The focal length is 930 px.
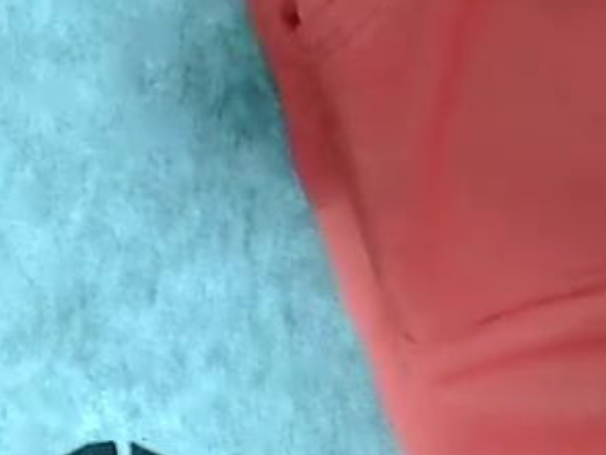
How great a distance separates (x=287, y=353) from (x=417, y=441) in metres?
0.032

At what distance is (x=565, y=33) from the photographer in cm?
18.6

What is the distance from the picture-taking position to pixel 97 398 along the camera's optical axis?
0.622ft

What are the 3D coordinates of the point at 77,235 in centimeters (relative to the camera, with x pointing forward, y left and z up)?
(18.6, 4.6, -0.1)

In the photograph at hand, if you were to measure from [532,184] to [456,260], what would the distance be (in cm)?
2.0

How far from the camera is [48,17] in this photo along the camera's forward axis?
181 mm

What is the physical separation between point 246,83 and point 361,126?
24mm

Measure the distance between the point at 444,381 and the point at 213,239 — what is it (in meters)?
0.055

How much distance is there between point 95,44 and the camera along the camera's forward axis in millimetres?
182

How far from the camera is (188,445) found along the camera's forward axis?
0.191 meters

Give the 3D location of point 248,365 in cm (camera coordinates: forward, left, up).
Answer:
(19.0, 1.1, -2.8)

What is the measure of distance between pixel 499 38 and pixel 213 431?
0.312ft

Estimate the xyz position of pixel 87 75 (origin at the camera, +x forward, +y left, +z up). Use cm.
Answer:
(18.3, 4.2, 3.0)

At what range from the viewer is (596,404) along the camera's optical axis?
0.637ft

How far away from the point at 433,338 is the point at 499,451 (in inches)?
1.07

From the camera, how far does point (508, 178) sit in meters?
0.189

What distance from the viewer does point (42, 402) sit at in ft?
0.621

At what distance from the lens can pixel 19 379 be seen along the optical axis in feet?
0.619
